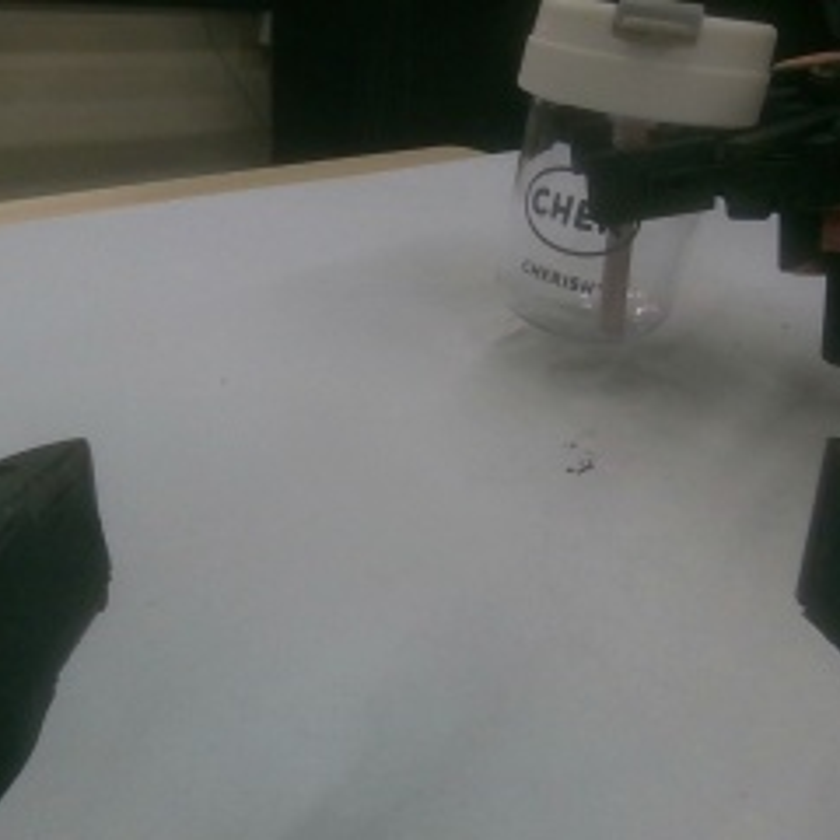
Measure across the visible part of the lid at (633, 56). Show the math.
True size ≈ 7.5 cm
Opposite edges: (531, 42), (767, 75)
Apparent size = √((767 - 531)² + (75 - 42)²) = 238 px
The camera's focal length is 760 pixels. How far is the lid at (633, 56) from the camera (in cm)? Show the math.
Distance = focal length · true size / apparent size = 760 · 7.5 / 238 = 23.9 cm
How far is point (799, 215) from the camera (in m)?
0.25
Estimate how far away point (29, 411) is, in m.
0.25
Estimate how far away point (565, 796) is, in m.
0.16
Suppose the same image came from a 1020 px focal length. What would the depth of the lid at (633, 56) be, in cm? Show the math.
Distance = focal length · true size / apparent size = 1020 · 7.5 / 238 = 32.1 cm
